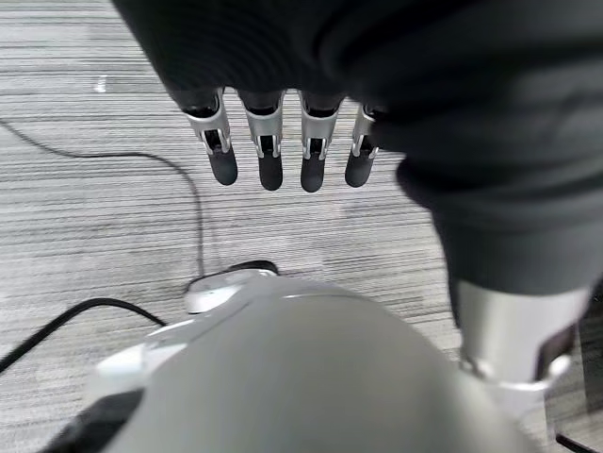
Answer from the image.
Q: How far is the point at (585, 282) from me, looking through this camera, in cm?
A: The point at (585, 282) sits about 7.5 cm away.
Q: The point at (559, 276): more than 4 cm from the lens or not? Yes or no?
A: Yes
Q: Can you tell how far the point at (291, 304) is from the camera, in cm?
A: Estimated at 17.5 cm.
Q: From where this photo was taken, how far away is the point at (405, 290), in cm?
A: It's roughly 66.7 cm from the lens.
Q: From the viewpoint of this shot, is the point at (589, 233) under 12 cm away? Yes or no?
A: Yes
